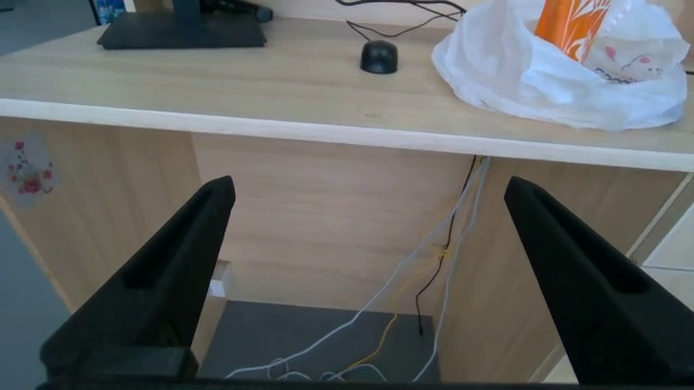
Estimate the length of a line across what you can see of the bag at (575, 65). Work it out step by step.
Real size ≈ 27.5 cm
Endpoints: (435, 65), (680, 65)
Size in the image = 680 − 435 = 245 px
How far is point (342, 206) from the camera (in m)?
0.95
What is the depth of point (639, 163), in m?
0.35
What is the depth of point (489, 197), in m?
0.81
